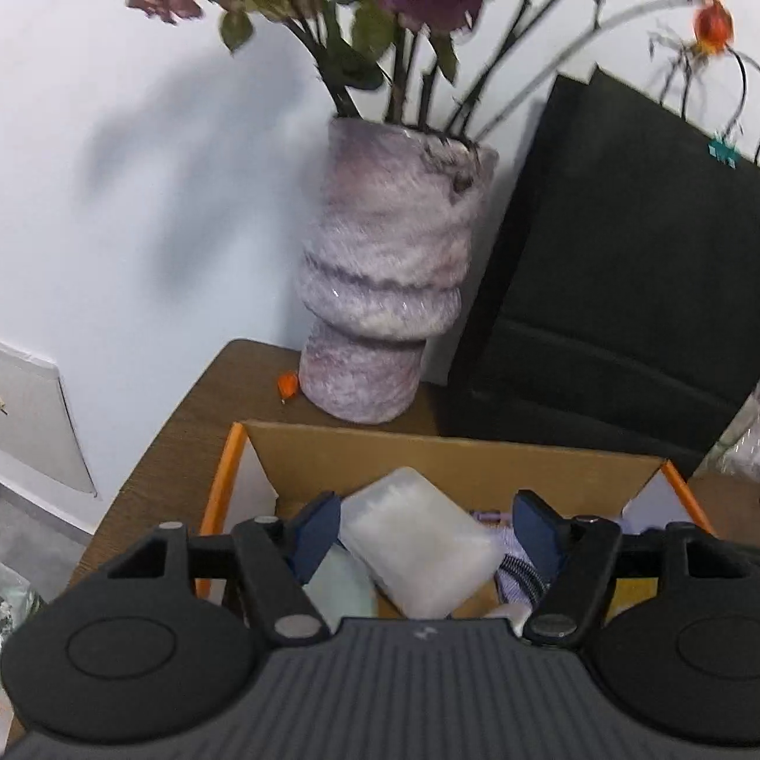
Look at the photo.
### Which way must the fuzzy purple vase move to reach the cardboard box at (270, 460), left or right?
left

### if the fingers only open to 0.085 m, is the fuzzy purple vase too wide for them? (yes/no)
Yes

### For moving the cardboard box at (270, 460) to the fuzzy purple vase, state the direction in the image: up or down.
up

